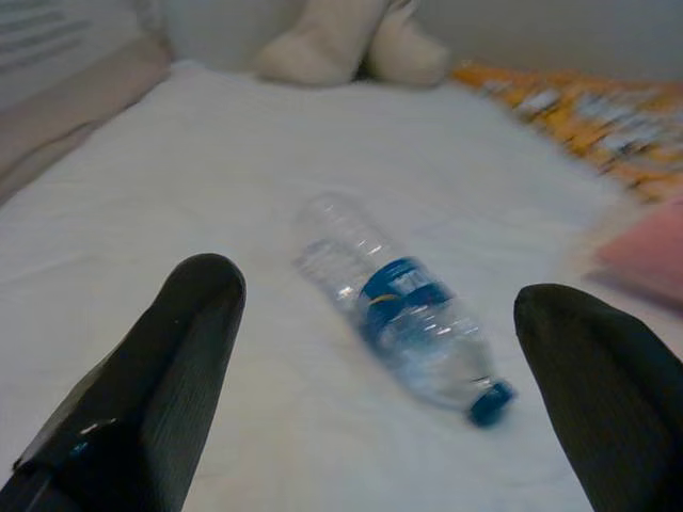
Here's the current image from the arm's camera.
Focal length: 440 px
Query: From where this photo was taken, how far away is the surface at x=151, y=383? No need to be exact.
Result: 6 cm
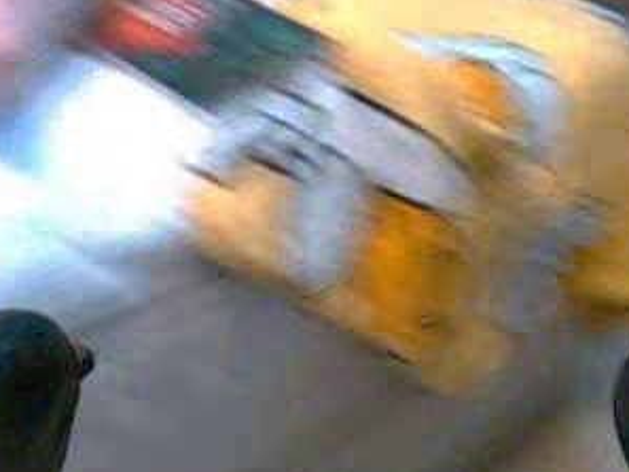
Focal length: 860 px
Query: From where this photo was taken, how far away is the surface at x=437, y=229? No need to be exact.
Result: 69 cm
